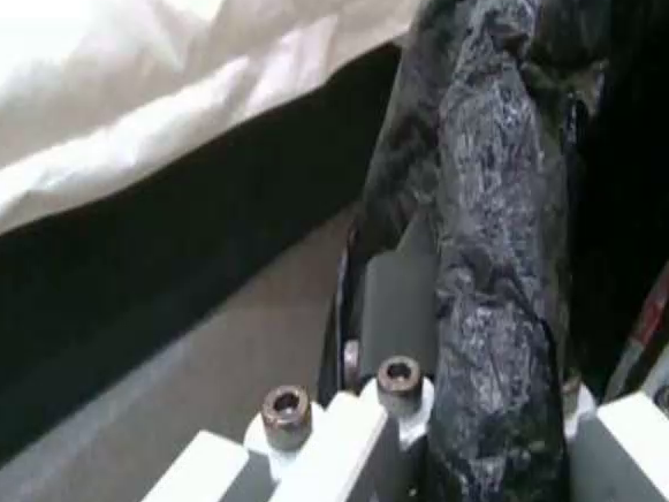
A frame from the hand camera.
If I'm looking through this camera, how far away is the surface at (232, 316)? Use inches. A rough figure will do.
20 in
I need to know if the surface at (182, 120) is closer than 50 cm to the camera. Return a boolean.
true
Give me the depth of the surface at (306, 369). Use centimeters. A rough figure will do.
63 cm
